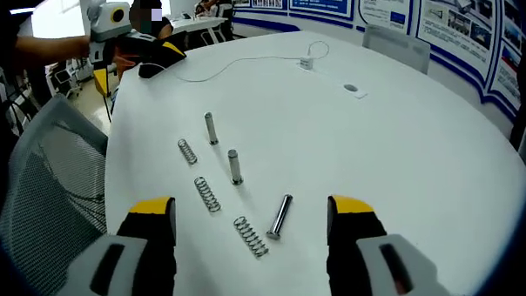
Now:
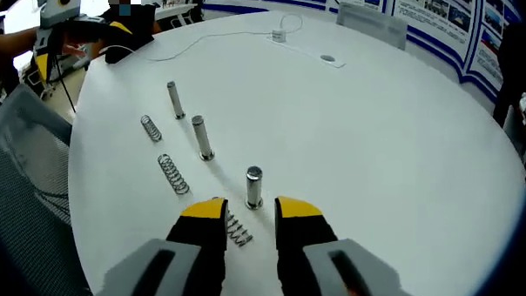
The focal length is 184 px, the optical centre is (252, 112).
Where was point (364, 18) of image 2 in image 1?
[389, 38]
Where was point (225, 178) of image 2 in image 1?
[253, 200]
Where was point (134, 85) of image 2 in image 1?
[169, 106]
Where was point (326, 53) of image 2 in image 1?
[350, 82]
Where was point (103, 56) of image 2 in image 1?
[136, 70]
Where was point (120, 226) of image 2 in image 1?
hidden
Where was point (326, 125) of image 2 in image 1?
[342, 159]
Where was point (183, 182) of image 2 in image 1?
[215, 202]
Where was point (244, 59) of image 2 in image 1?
[273, 87]
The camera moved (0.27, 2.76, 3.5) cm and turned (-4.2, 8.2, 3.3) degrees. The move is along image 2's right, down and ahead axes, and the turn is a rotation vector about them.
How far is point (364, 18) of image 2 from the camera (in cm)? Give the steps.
Match in image 1: (389, 38)
Lens distortion: too large to triangulate
Depth ≈ 77.3 cm
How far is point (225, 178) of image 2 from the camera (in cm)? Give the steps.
Match in image 1: (253, 200)
Lens distortion: too large to triangulate
Depth ≈ 18.3 cm
